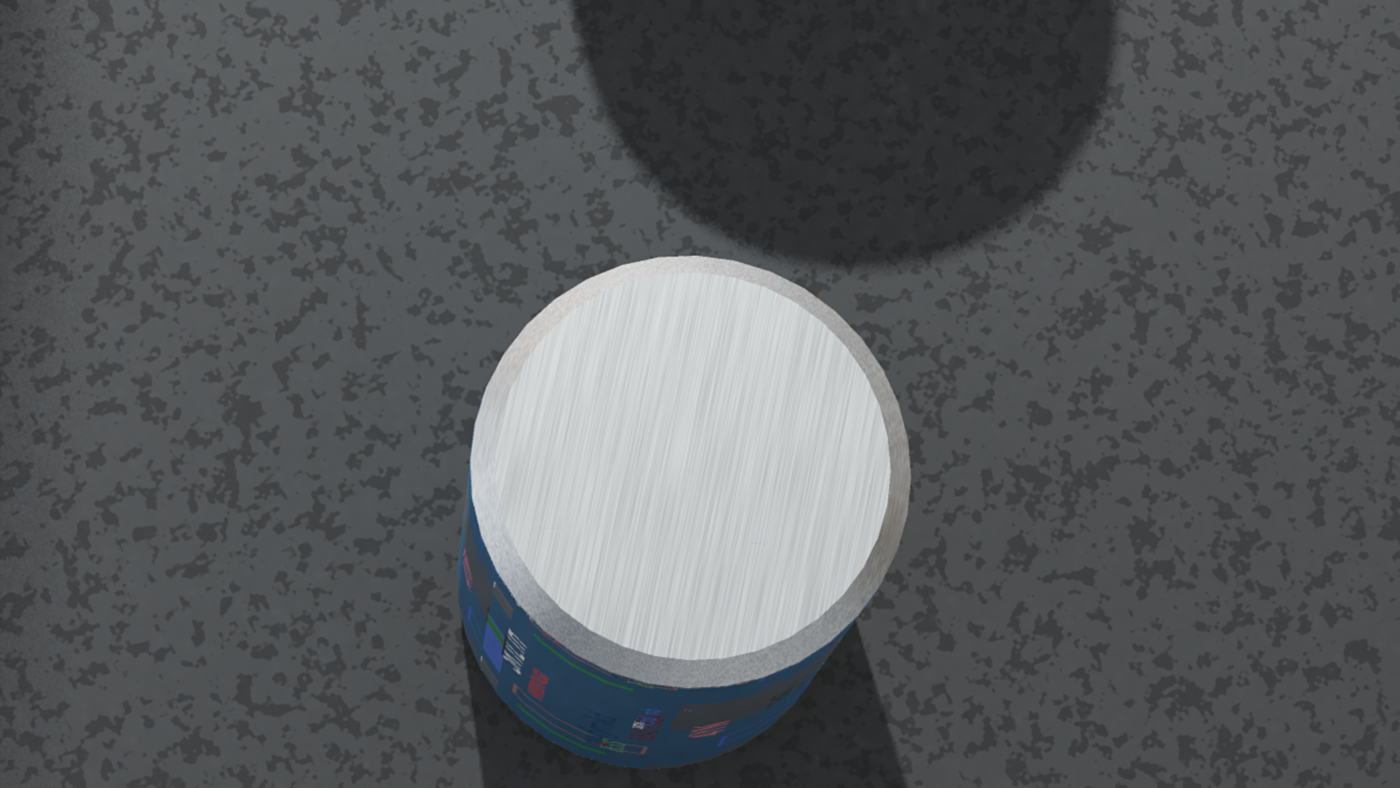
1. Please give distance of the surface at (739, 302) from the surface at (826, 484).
0.034m
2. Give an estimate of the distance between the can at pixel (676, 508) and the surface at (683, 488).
0.004m
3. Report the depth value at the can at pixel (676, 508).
0.630m
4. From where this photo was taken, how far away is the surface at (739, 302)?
0.639m
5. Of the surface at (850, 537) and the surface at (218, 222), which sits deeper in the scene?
The surface at (218, 222)
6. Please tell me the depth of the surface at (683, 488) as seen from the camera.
0.631m
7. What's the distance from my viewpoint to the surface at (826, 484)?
0.633m
